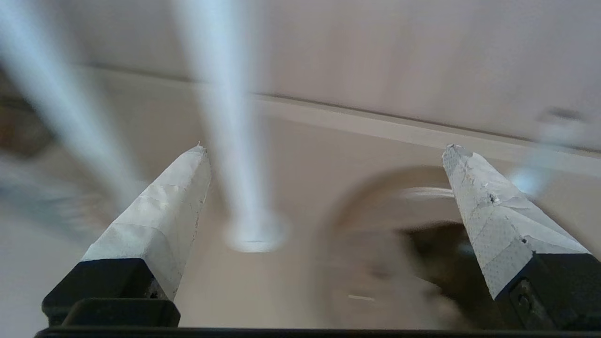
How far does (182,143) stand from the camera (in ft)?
1.37

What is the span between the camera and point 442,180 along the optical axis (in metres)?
0.39

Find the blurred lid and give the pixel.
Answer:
(375, 281)
